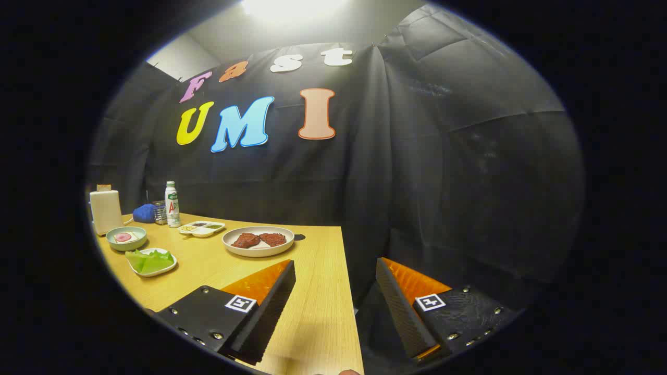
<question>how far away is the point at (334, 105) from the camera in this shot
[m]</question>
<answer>0.752</answer>
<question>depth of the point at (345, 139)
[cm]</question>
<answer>75.6</answer>
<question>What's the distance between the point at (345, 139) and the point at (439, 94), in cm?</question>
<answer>50.1</answer>
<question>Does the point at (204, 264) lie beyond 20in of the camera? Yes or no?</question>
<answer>no</answer>
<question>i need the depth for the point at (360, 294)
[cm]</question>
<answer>79.9</answer>
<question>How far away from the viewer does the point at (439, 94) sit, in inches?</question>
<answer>19.3</answer>
